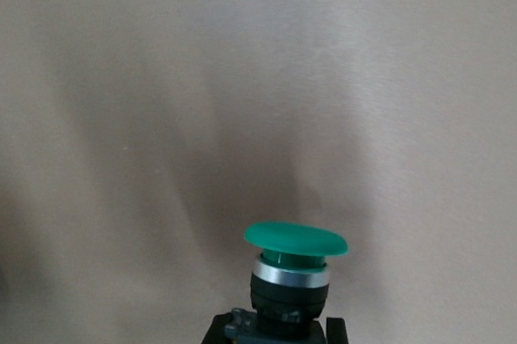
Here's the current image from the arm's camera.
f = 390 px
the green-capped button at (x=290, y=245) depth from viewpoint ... 14.0 cm
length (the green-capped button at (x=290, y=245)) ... 3.8 cm
